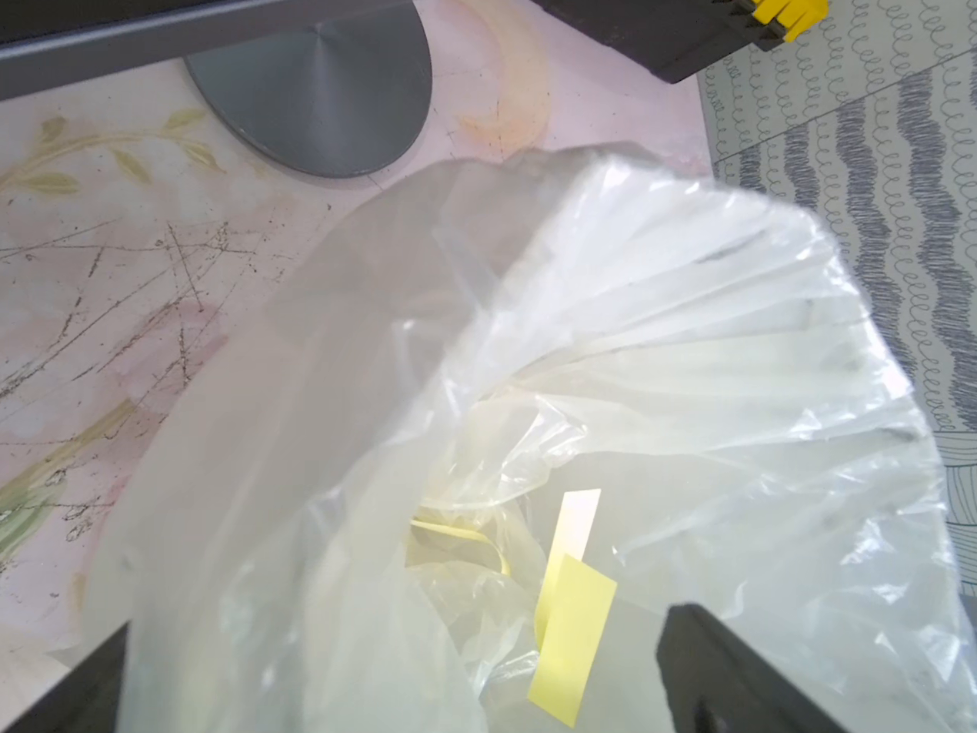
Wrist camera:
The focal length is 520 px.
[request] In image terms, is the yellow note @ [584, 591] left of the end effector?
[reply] no
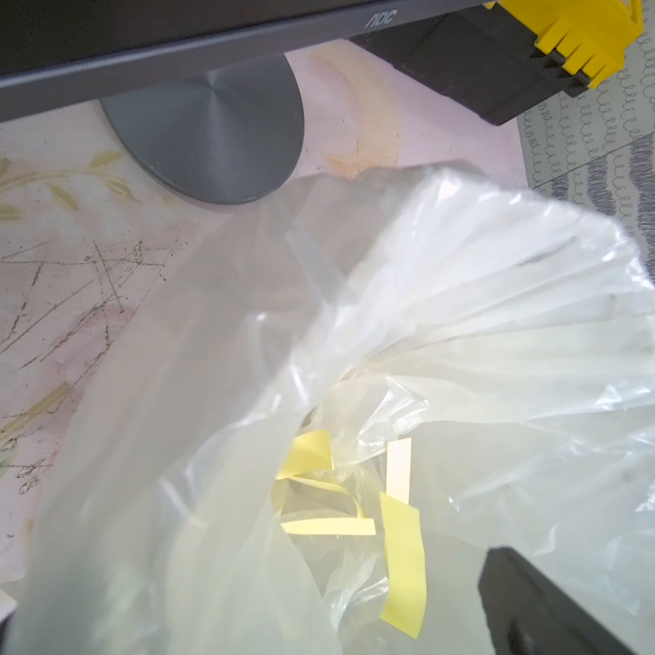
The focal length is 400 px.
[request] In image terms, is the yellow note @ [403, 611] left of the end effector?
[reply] no
